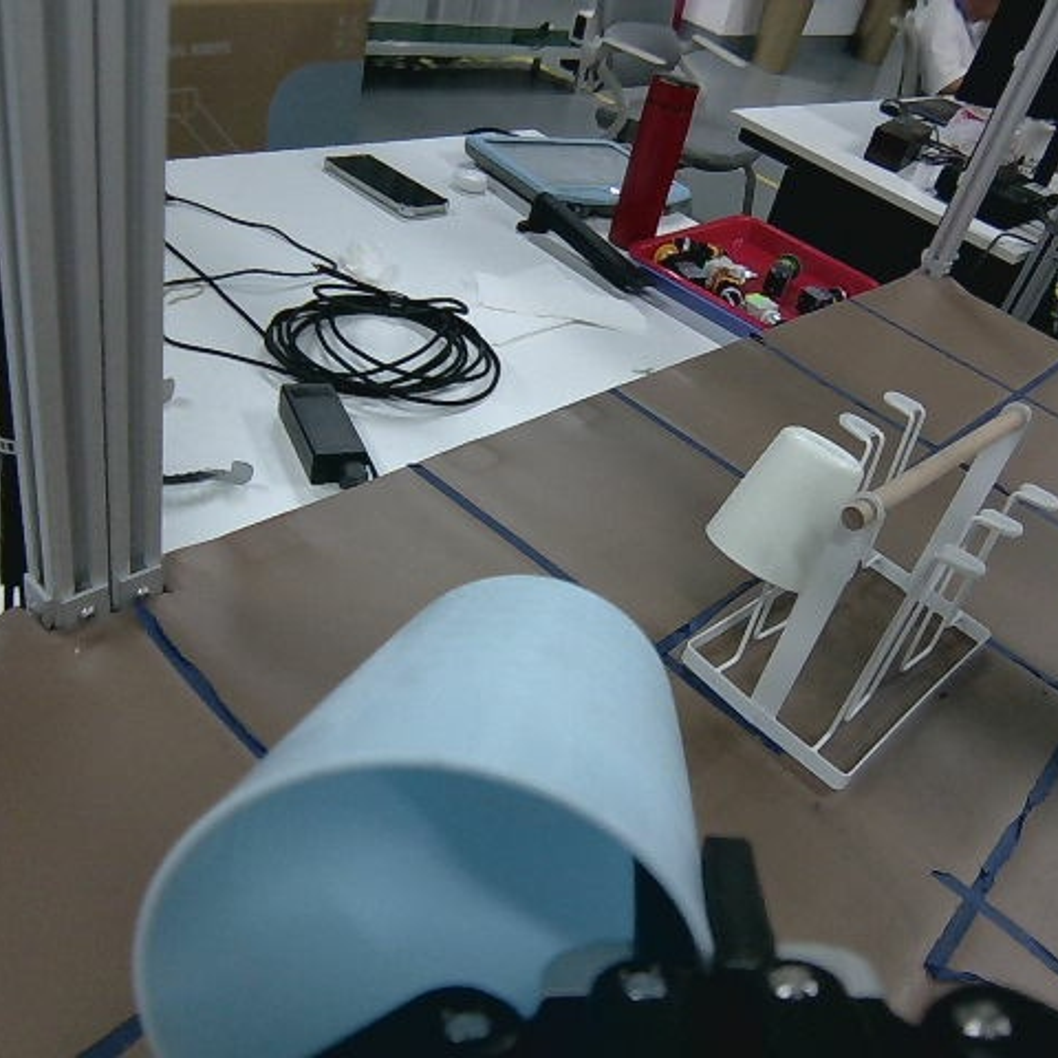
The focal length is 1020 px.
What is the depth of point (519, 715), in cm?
13.7
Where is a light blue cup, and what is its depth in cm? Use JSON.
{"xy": [441, 832], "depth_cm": 18.2}
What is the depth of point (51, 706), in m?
0.516
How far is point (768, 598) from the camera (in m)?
0.683
